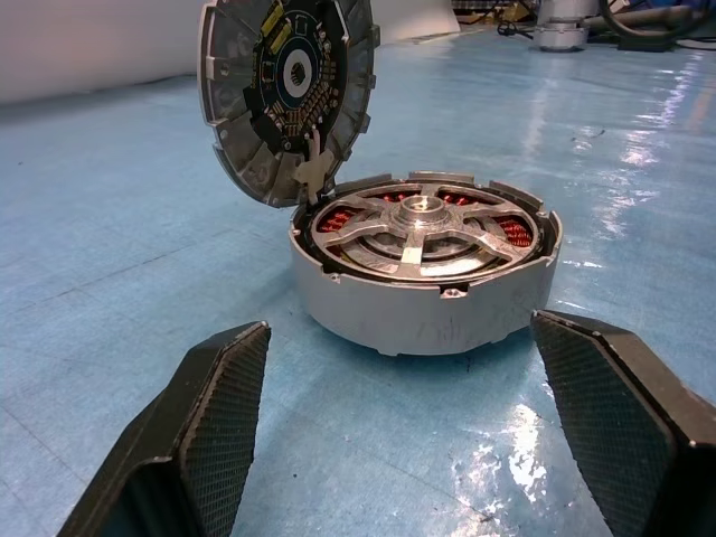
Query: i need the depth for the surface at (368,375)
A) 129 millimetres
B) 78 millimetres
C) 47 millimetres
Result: A
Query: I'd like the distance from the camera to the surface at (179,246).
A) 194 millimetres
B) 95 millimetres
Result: A
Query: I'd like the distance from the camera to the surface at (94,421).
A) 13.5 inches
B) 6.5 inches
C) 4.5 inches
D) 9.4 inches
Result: C
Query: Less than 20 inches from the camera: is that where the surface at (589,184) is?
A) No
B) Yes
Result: B
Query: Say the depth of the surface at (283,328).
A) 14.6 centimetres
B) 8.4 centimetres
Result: A
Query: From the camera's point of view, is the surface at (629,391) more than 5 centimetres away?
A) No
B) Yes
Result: B
